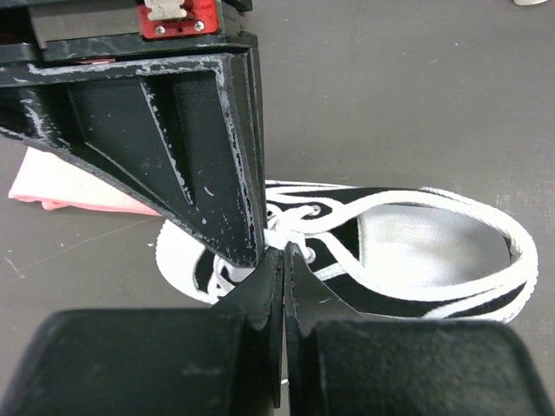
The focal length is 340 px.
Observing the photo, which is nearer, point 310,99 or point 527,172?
point 527,172

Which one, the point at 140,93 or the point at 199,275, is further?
the point at 199,275

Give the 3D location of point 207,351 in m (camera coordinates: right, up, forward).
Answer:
(-0.007, -0.013, 0.032)

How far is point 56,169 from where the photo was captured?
339 millimetres

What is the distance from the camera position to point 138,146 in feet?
0.371

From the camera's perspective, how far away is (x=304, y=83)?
0.302 meters

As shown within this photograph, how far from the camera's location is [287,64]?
31.4 cm

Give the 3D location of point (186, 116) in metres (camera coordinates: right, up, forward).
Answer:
(-0.030, 0.029, 0.107)

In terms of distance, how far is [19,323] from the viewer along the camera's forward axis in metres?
0.324

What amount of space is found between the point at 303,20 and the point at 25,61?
288mm

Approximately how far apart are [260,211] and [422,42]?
0.786ft

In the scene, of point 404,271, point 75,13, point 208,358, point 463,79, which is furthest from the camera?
point 463,79

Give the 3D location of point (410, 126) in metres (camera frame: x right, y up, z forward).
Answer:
(0.099, 0.063, 0.261)

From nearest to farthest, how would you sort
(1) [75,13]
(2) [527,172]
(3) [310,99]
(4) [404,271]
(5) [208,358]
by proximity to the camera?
(5) [208,358] < (1) [75,13] < (4) [404,271] < (2) [527,172] < (3) [310,99]

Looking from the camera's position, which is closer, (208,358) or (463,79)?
(208,358)

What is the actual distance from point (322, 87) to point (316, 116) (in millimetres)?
28

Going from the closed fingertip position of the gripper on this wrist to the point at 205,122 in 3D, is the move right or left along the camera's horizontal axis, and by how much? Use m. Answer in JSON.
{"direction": "left", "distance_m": 0.025}

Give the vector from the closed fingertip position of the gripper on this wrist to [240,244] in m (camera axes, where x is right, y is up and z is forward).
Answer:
(-0.017, 0.005, -0.021)

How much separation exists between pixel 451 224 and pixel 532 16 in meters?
0.192

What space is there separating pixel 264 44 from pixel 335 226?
0.766 ft

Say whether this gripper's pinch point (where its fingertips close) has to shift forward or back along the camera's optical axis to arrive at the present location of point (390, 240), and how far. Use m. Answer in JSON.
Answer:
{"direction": "forward", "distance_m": 0.058}

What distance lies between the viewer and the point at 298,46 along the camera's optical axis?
316 mm

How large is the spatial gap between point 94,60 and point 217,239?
0.227ft

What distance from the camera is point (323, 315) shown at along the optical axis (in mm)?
76

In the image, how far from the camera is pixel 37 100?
0.321 ft

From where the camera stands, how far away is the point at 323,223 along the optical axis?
6.90 inches

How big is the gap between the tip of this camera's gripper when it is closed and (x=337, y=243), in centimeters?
3.4
